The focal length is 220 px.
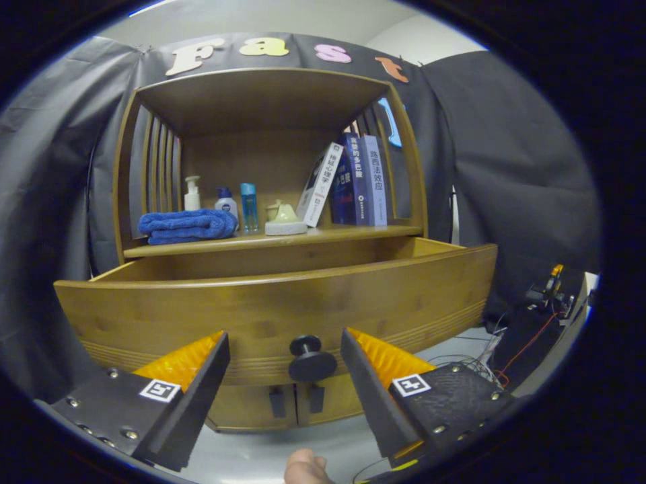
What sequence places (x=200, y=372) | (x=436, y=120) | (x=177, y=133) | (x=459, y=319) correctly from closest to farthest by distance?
(x=200, y=372) < (x=459, y=319) < (x=177, y=133) < (x=436, y=120)

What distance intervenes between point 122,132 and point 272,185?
481 mm

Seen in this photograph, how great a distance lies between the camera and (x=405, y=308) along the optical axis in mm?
194

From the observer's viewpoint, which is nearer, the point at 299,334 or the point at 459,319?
the point at 299,334

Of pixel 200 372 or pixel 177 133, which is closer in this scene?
pixel 200 372

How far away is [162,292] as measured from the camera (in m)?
0.132

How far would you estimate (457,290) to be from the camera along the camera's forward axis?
0.713 feet

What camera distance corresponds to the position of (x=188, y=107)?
356 millimetres

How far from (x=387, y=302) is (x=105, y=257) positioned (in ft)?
2.696

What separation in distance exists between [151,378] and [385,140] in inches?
22.88

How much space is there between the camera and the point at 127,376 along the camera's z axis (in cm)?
4.8

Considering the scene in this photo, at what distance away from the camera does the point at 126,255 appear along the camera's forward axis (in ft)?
0.810

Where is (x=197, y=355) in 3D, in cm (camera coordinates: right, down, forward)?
(-6.9, 7.6, 9.5)

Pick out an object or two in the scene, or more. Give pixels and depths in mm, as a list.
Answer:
- cabinet (266, 169): 645 mm
- countertop (320, 234): 351 mm

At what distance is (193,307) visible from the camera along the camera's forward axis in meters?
0.140

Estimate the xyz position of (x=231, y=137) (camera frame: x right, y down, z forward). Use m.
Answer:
(-0.280, -0.398, 0.597)

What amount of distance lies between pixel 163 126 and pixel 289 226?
0.475m

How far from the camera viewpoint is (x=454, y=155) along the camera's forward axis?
37.68 inches
